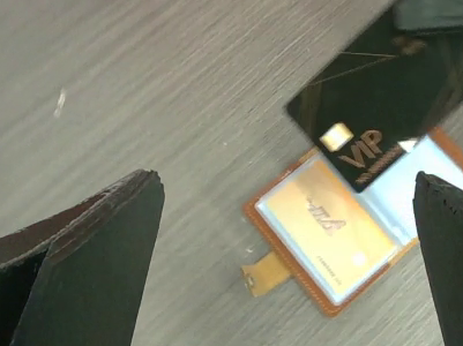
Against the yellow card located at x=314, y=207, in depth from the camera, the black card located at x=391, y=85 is closer.
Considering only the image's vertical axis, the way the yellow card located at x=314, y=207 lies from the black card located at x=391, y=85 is down.
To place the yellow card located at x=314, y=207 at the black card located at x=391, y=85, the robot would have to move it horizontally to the right in the image.
